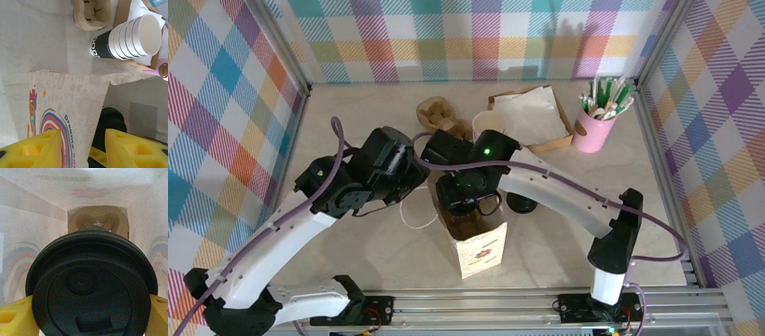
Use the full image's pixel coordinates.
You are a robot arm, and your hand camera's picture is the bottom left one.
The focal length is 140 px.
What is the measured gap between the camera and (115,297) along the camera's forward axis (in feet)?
0.247

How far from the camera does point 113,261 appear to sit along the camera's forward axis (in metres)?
0.070

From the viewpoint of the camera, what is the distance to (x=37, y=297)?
3.03 inches

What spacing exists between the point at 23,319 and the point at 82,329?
3.5 centimetres

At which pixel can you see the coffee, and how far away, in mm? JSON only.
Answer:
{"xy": [90, 287], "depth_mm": 76}

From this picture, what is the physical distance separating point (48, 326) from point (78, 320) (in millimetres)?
18

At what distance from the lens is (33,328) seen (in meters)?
0.081

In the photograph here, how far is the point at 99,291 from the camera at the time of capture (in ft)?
0.248

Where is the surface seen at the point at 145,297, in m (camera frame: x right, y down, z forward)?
(0.033, 0.025, 0.074)

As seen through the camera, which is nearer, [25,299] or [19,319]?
[19,319]

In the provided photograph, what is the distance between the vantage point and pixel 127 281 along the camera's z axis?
0.234 ft

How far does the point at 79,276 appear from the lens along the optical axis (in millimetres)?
74

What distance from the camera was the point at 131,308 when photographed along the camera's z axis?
3.00 inches

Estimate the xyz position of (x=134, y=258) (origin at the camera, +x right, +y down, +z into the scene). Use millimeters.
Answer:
(30, 4, 81)

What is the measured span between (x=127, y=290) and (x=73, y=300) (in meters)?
0.031
